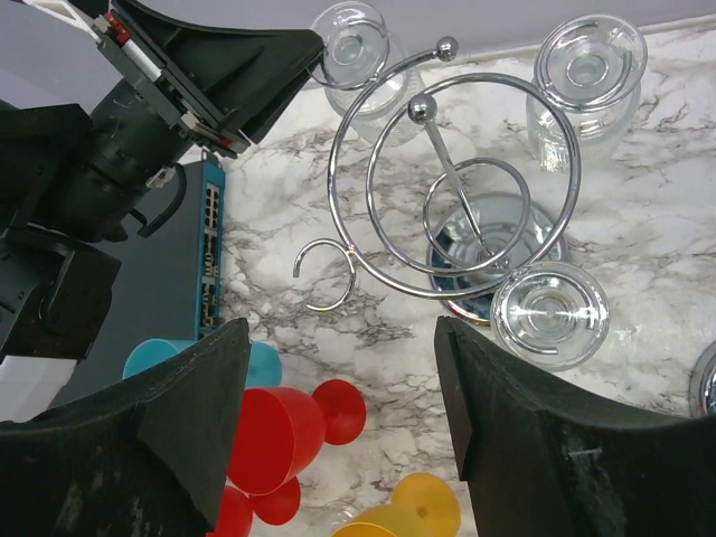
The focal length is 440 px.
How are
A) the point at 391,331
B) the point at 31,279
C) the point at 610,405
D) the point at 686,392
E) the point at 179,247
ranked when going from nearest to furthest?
the point at 610,405 → the point at 31,279 → the point at 686,392 → the point at 391,331 → the point at 179,247

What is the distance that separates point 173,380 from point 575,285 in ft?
0.663

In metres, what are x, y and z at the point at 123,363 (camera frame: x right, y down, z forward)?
(-0.328, 0.126, 0.601)

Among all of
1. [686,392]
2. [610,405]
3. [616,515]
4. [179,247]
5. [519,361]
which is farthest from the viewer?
[179,247]

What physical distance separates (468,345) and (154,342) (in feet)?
1.284

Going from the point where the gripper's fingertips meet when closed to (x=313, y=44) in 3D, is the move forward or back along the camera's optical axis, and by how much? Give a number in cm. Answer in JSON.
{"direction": "forward", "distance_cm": 11.9}

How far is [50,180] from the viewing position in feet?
0.858

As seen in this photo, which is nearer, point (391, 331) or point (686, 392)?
point (686, 392)

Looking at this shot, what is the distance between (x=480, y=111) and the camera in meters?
0.508

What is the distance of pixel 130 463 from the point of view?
0.073 m

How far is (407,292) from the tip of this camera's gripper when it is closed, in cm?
11.8

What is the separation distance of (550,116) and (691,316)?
0.886 ft

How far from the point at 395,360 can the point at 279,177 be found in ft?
0.966

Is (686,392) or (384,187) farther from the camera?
(384,187)

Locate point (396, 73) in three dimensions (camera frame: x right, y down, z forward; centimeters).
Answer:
(2.2, -12.2, 26.8)

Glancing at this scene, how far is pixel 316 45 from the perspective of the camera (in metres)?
0.269

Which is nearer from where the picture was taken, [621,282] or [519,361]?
[519,361]

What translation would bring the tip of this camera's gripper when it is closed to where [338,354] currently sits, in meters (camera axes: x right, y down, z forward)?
(-0.022, 0.080, 0.379)

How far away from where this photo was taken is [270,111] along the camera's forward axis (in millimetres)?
295

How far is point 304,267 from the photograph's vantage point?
564mm

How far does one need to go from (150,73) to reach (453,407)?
252 mm

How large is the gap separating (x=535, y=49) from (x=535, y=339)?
0.405 meters

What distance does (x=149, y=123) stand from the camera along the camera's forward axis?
26.8 cm

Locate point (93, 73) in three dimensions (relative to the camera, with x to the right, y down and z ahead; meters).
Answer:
(-0.401, -0.296, 0.647)

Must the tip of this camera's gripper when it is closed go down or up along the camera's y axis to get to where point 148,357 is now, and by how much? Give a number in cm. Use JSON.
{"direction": "down", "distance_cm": 6.7}

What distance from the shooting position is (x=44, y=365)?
27.5cm

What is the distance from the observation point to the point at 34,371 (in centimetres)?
27.1
